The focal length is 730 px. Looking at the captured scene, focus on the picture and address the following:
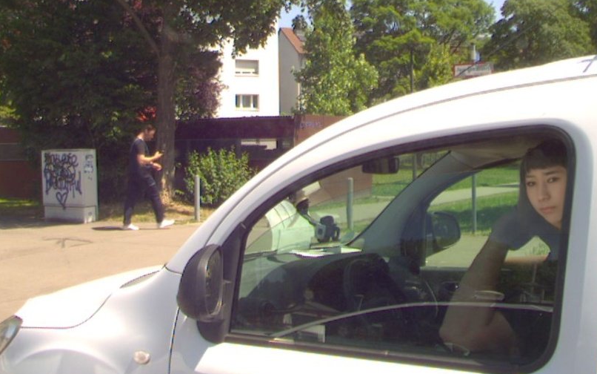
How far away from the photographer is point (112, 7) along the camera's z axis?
15.2m

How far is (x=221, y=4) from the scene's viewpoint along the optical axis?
15392 millimetres

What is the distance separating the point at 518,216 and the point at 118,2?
49.8 feet

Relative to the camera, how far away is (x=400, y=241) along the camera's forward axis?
135 inches

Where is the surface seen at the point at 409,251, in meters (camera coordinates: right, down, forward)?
(0.50, 0.28, 3.40)

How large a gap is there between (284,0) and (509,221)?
14731 millimetres

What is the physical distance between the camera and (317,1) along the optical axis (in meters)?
18.4

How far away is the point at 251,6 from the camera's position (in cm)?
1454

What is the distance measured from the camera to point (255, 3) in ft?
48.1

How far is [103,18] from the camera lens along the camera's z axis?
1510 centimetres

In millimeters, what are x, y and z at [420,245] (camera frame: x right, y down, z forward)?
(556, 258, 3436)

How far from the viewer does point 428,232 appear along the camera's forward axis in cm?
336

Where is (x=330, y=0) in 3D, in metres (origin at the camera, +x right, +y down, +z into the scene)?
(0.78, -4.49, 18.15)

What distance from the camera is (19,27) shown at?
15651mm
